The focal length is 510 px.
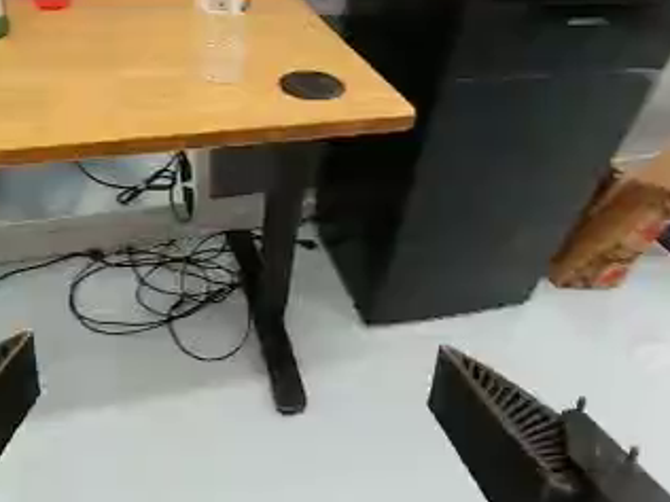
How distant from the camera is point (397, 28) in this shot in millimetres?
1014

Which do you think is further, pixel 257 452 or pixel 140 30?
pixel 257 452

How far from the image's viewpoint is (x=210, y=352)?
3.830 feet

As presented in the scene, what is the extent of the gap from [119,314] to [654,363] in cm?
133.5

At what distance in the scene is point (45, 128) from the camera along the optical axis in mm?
538

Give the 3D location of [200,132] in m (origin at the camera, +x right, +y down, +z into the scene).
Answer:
(-0.163, -0.144, 0.587)

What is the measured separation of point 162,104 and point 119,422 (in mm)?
703

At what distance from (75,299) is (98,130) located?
810mm

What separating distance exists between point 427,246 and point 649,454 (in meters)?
0.641

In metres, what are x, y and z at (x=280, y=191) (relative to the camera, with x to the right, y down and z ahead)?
(-0.106, -0.114, 0.956)

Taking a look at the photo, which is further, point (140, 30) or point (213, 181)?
point (213, 181)

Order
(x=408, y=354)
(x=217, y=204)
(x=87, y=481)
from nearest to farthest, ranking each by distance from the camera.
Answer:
(x=87, y=481), (x=408, y=354), (x=217, y=204)

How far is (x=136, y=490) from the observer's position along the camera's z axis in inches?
35.77

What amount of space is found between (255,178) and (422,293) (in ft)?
1.791

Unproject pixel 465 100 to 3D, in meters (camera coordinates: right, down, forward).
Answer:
(0.222, -0.267, 0.945)

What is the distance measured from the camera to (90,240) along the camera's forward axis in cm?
132.4

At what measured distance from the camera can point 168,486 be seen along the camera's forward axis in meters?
0.928

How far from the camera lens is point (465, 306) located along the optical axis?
1.392 m

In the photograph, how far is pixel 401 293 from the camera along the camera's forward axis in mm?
1256

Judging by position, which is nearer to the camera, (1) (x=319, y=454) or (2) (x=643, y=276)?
(1) (x=319, y=454)

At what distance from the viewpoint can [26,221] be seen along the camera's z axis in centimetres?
121.9

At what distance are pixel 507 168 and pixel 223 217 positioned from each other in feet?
2.489

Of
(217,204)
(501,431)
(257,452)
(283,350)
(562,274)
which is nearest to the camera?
(501,431)
